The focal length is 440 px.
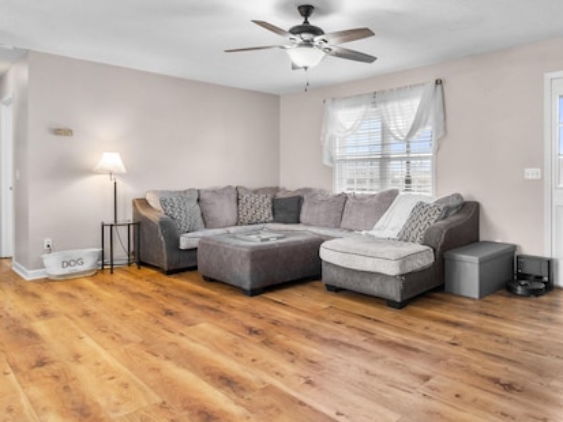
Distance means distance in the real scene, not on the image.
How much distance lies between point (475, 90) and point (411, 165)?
46.0 inches

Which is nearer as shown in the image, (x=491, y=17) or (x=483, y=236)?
(x=491, y=17)

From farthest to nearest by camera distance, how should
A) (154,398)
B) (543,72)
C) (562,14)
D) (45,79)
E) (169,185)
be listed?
(169,185) > (45,79) > (543,72) > (562,14) > (154,398)

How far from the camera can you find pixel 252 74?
5487 mm

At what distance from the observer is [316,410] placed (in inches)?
81.4

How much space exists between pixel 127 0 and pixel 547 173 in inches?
153

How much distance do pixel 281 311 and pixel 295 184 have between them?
338cm

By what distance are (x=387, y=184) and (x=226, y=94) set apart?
8.70 ft

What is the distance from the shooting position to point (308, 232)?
5004 mm

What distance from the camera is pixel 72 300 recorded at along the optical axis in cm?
410

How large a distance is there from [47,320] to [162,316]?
0.82 m

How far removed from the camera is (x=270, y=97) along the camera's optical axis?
677 cm

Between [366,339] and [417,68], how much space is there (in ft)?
11.2

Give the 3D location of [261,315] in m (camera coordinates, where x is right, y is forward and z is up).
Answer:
(-0.14, 3.48, -0.80)

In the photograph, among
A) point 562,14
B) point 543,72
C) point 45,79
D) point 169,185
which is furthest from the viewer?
point 169,185

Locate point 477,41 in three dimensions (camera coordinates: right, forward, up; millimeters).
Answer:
(1881, 3866, 1629)

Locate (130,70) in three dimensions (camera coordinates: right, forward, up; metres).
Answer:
(-1.80, 5.47, 1.72)

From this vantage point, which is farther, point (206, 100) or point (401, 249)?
point (206, 100)

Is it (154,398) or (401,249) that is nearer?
(154,398)

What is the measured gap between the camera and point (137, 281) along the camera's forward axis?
476 centimetres

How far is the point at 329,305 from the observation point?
12.0 ft

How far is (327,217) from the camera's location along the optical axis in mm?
5574

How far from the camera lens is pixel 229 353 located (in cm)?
277
